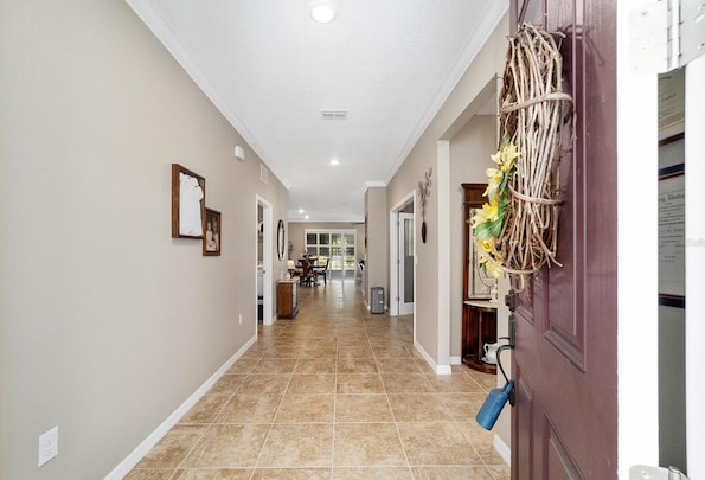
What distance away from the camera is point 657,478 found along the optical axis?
1.30 feet

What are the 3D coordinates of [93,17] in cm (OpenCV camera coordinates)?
(-123, -105, 139)

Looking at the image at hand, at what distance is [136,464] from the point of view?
65.4 inches

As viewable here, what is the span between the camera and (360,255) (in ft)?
44.0

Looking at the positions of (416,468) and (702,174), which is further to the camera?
(416,468)

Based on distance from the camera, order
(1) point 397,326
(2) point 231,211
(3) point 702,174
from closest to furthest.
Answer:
1. (3) point 702,174
2. (2) point 231,211
3. (1) point 397,326

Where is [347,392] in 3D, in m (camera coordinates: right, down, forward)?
(-0.05, 1.32, 2.58)

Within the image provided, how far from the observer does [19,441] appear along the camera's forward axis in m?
1.08

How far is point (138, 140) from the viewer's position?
5.54ft

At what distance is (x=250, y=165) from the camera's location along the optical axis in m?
3.79

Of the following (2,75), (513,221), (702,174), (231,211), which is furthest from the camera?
(231,211)

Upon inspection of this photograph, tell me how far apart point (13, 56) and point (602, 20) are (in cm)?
174

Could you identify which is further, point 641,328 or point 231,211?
point 231,211

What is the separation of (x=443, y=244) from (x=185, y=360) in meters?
2.41

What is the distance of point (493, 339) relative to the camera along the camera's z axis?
316 cm

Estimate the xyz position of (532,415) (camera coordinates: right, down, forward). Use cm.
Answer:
(50, 49, 85)

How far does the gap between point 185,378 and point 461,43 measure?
3079 millimetres

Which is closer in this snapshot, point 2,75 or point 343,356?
point 2,75

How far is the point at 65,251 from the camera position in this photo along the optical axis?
1.24 metres

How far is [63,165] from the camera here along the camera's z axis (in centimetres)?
123

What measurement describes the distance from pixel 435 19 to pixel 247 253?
300cm

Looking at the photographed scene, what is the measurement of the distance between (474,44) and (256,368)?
3356 millimetres

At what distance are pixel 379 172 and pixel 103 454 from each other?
194 inches
